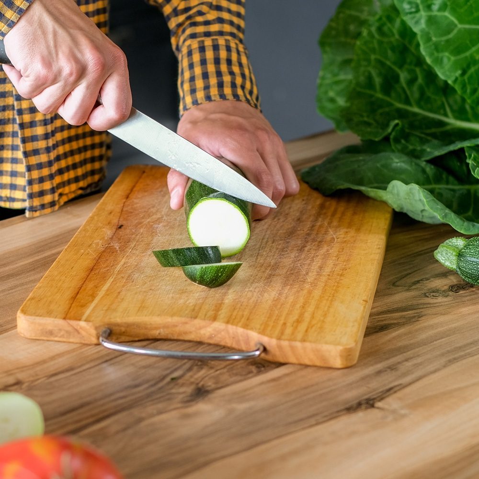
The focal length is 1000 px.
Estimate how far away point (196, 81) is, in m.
1.008
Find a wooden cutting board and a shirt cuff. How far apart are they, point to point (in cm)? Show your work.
Wooden cutting board: pixel (250, 309), depth ≈ 78.6 cm
Shirt cuff: pixel (215, 73), depth ≈ 100.6 cm
Gap in the image plane ≈ 22.4 cm
Depth gap = 100.6 - 78.6 = 22.0 cm
Straight-line distance = √(gap in the image plane² + depth gap²) = √(22.4² + 22.0²) = 31.4 cm
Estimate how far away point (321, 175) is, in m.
0.988
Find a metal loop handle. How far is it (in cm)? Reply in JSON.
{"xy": [176, 353], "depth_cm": 75.2}
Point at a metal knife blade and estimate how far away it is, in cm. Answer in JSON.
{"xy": [186, 157], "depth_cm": 87.6}
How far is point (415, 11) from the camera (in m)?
0.939
